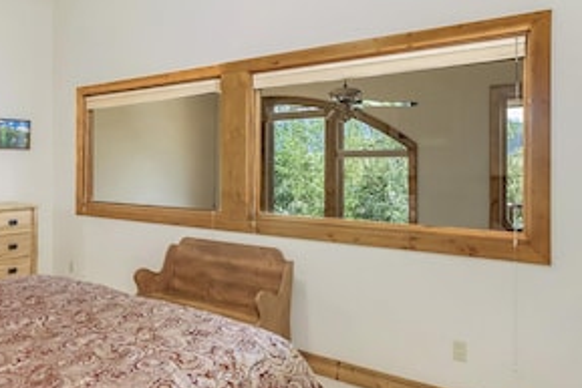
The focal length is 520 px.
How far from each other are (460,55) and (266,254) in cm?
163

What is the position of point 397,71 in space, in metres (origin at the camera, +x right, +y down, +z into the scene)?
(0.59, -0.73, 3.26)

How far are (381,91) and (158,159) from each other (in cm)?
200

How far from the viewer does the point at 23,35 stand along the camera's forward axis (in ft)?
14.6

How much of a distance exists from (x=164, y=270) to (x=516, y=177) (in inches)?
91.6

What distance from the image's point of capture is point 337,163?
3.61m

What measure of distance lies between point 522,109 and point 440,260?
884 mm

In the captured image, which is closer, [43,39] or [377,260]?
[377,260]

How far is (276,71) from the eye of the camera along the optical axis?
3.57 meters

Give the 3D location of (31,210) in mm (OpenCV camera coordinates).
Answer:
(-2215, 140, 4115)

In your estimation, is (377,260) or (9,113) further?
(9,113)

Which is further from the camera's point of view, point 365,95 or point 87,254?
point 87,254

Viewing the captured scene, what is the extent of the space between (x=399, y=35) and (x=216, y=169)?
1.61 meters

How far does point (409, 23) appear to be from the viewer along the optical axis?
314cm

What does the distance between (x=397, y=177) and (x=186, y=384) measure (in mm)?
2230

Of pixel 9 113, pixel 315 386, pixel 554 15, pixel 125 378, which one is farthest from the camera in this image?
pixel 9 113

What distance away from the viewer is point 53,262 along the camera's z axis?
4828 millimetres

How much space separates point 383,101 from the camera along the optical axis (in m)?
3.44

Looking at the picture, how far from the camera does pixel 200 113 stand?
412 cm

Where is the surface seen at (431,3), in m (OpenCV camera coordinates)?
(0.74, -1.07, 3.08)

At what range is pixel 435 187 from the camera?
10.8 feet

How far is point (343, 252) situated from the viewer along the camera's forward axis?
3.40m

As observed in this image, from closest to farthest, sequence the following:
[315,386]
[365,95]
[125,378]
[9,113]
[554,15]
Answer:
[125,378] < [315,386] < [554,15] < [365,95] < [9,113]
